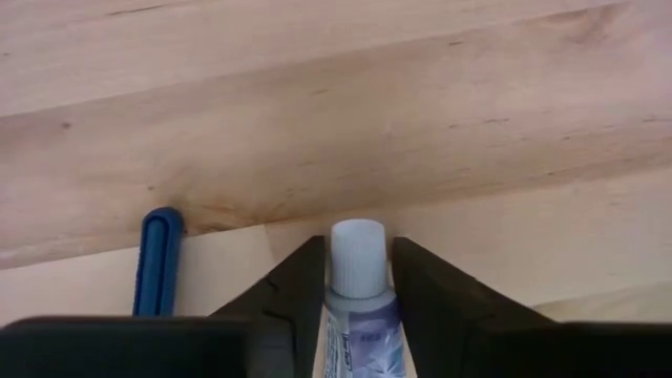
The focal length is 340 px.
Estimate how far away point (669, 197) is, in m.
0.110
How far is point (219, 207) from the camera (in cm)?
10.5
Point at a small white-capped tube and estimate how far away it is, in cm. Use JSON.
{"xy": [358, 314], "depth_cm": 9.4}
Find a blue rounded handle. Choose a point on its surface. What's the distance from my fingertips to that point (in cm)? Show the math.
Where the fingertips would meet: pixel (366, 250), depth ≈ 10.9 cm
Blue rounded handle: pixel (158, 275), depth ≈ 10.0 cm
Ahead = object depth − fingertip depth = 10.0 − 10.9 = -0.9 cm
Right of the fingertips ≈ -6.2 cm
Down from the fingertips ≈ 0.6 cm
Distance = √(ahead² + right² + down²) = √((-0.9)² + (-6.2)² + 0.6²) = 6.3 cm
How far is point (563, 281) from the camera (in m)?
0.116
